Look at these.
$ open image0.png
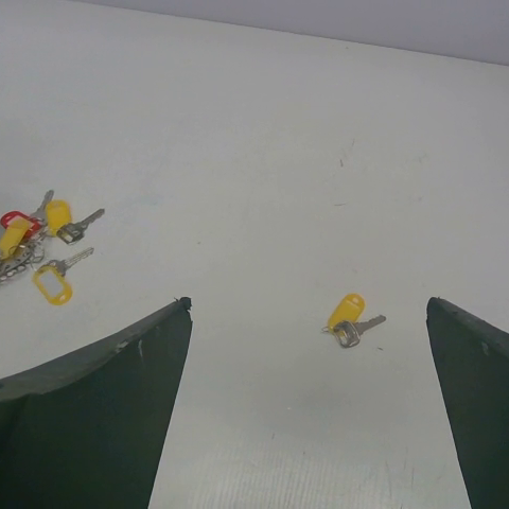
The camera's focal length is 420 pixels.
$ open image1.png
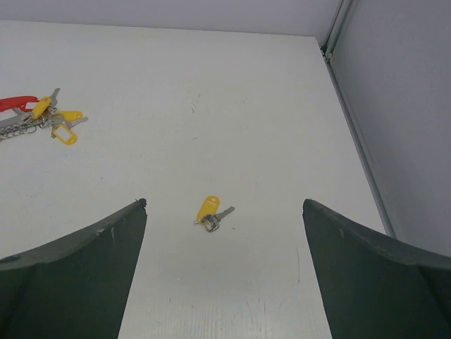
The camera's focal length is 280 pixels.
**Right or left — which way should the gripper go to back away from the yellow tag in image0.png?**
right

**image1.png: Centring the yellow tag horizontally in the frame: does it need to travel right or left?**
right

